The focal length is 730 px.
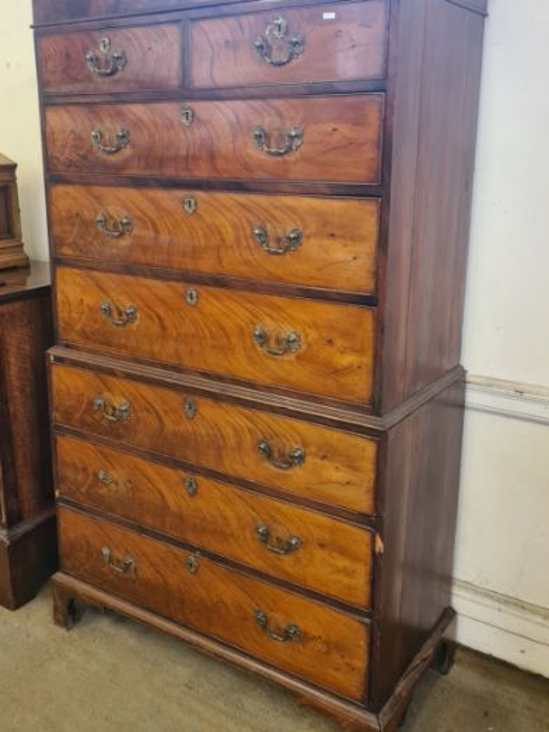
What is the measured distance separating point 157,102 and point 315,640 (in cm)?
113

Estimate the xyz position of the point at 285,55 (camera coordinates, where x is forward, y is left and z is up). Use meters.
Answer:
(1.25, -0.02, 0.54)

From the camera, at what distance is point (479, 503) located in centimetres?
181

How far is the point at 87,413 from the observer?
68.4 inches

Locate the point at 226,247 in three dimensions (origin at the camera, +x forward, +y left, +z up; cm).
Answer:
(141, 9, 23)

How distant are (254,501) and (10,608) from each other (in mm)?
928

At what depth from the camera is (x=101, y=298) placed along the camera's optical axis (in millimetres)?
1630

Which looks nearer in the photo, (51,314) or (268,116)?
(268,116)

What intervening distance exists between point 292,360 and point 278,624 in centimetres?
58

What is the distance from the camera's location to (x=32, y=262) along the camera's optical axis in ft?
7.48

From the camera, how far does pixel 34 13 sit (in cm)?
156

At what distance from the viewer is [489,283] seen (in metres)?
1.67

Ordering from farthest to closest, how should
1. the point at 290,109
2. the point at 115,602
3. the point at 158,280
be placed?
1. the point at 115,602
2. the point at 158,280
3. the point at 290,109

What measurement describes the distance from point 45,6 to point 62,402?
2.93ft

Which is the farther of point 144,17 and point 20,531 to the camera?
point 20,531

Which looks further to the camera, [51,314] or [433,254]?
[51,314]

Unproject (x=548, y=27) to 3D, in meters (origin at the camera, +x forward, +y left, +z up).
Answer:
(1.48, -0.56, 0.69)

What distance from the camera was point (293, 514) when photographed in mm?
1465

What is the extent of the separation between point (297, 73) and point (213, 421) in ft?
2.30

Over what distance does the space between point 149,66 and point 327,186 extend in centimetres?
47

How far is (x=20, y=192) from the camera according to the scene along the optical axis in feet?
7.76

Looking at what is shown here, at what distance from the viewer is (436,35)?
1294 mm

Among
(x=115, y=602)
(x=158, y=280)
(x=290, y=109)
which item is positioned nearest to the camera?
(x=290, y=109)
